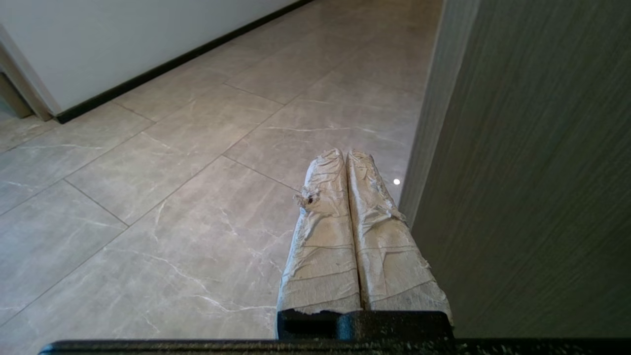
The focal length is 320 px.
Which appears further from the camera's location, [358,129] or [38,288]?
[358,129]

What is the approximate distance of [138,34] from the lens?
1558 millimetres

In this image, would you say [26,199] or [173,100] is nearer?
[26,199]

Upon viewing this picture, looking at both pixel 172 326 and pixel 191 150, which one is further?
pixel 191 150

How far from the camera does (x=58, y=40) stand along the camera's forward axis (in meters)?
1.304

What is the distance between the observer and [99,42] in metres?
1.426

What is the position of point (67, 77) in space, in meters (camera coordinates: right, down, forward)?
(-1.071, -0.442, 1.378)

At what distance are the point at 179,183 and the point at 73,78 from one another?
792 mm

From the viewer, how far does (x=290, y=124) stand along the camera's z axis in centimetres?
136.1

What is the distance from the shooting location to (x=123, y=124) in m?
1.400

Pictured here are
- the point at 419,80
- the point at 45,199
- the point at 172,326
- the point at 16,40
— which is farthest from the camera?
the point at 419,80

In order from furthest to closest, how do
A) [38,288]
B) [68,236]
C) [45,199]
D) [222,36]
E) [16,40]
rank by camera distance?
1. [222,36]
2. [16,40]
3. [45,199]
4. [68,236]
5. [38,288]

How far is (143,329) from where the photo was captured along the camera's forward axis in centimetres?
77.3

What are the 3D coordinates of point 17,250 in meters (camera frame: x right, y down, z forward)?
(-0.882, 0.216, 0.944)

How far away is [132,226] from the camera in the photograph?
3.264 feet

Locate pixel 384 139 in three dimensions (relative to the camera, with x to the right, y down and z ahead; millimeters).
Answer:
(285, -158, 1281)

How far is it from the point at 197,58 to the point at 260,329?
1.619 metres

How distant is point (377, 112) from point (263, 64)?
2.480 feet

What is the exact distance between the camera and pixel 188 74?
1716mm

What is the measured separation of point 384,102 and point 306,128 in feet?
1.338

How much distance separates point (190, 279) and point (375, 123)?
92.9 centimetres

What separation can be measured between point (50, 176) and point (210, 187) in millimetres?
619

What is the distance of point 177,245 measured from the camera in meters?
0.942
